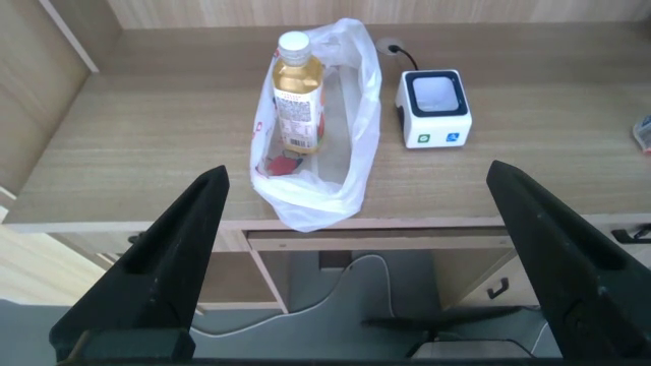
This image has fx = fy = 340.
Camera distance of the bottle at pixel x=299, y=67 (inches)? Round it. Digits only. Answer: 15
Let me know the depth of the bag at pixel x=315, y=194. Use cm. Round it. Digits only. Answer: 37
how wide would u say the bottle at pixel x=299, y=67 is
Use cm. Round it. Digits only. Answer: 6
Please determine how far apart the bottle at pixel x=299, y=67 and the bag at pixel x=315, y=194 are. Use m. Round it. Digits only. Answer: 0.15
